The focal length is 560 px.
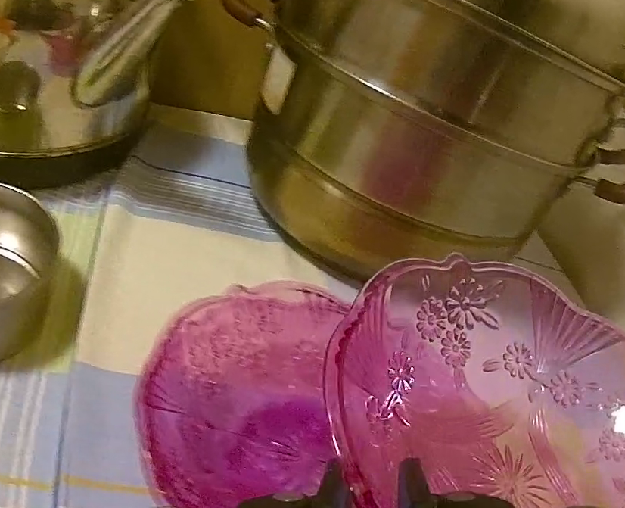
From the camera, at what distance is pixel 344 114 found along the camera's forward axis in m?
0.36

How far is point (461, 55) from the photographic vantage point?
12.65 inches

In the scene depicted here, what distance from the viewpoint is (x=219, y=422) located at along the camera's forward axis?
0.897ft

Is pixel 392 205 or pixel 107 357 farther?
pixel 392 205

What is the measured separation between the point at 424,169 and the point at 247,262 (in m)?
0.14

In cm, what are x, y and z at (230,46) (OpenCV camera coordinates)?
(-8.6, -21.2, 54.5)

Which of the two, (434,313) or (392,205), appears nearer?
(434,313)

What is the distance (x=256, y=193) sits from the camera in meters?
0.45

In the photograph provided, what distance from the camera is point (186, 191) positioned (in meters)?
0.46

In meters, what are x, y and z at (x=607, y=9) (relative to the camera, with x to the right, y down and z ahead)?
(0.184, -0.168, 0.308)

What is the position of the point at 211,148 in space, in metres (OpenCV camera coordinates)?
(-0.096, -0.100, 0.523)

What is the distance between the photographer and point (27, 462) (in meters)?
0.24

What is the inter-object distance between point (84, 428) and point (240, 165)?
1.021 ft

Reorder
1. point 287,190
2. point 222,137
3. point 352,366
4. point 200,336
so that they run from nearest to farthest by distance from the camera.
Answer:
point 352,366 < point 200,336 < point 287,190 < point 222,137

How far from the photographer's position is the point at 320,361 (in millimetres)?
320

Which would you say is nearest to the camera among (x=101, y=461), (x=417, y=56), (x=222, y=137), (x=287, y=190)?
(x=101, y=461)

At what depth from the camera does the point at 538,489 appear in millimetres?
202

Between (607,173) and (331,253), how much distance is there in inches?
10.58

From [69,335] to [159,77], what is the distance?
0.33 metres

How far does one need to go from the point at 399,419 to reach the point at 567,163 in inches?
10.31

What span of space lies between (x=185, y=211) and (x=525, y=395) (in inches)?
11.74

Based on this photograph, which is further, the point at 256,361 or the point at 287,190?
the point at 287,190

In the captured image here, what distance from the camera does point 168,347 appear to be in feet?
0.86
